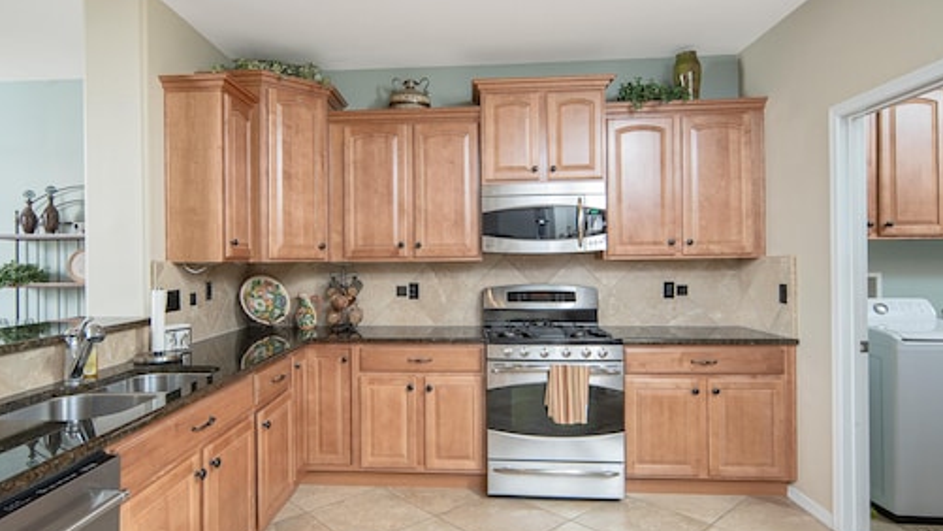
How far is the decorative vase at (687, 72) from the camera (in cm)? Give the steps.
Opposite edges: (690, 49), (690, 99)
Actual size ≈ 30.2 cm
Size in the image = 99 − 49 = 50 px
Focal length ≈ 530 px
Depth = focal length × actual size / size in the image = 530 × 30.2 / 50 = 320.1 cm
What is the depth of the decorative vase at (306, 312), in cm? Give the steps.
Opposite edges: (305, 293), (305, 332)
Actual size ≈ 23.8 cm
Size in the image = 332 − 293 = 39 px
Depth = focal length × actual size / size in the image = 530 × 23.8 / 39 = 323.4 cm
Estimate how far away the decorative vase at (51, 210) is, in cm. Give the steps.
Opposite edges: (50, 187), (52, 233)
Actual size ≈ 32.1 cm
Size in the image = √((52 − 50)² + (233 − 187)²) = 46 px
Depth = focal length × actual size / size in the image = 530 × 32.1 / 46 = 369.8 cm
